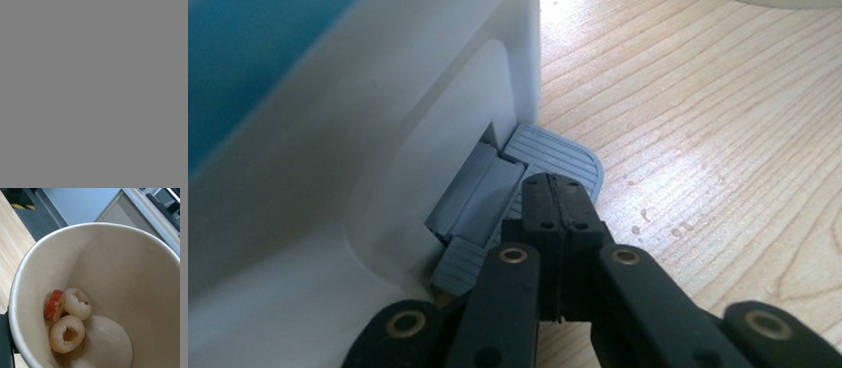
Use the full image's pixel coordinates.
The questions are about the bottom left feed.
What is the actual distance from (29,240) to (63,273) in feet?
1.376

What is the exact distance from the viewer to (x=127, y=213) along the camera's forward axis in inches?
52.62

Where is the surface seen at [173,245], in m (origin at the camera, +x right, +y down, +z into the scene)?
(0.590, -0.231, 1.188)

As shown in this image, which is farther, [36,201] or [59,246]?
[36,201]

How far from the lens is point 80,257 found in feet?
0.385

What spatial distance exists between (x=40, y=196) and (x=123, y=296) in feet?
6.435

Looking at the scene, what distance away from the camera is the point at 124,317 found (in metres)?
0.144

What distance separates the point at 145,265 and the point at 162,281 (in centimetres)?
1.5

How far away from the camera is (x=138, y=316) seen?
4.85 inches

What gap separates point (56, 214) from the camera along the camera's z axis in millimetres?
1710

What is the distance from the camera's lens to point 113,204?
137.4 centimetres

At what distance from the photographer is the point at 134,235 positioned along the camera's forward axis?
9.6 cm

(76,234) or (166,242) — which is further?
(166,242)

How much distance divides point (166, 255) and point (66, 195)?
173.7 cm

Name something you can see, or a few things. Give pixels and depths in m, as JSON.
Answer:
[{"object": "cup", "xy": [147, 281], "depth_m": 0.102}]

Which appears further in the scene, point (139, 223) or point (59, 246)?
point (139, 223)

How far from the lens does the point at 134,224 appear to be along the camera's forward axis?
132.6cm

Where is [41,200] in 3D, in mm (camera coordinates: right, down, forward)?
(-536, -859, 1764)
